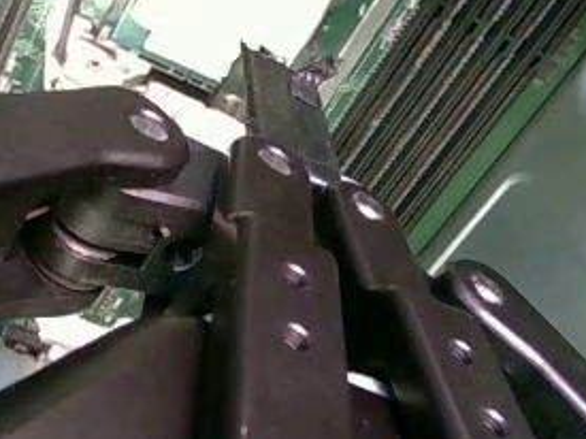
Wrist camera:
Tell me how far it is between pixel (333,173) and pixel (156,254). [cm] ~3 cm
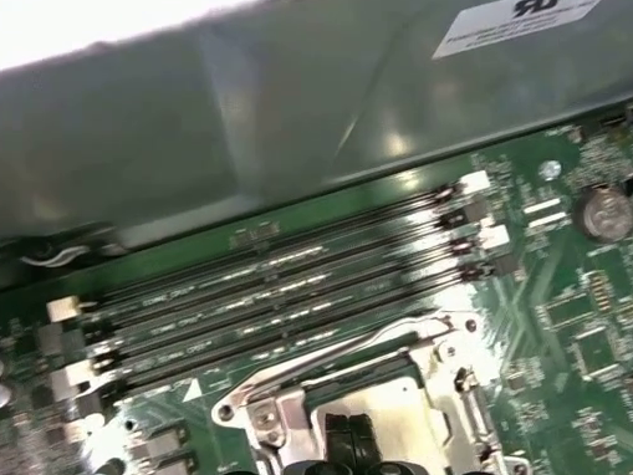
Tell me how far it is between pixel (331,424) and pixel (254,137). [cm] ~10 cm
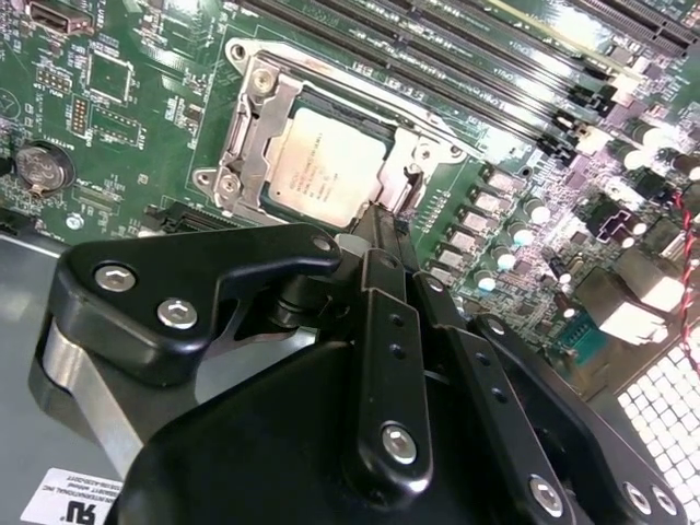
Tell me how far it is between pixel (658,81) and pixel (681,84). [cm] ~1 cm
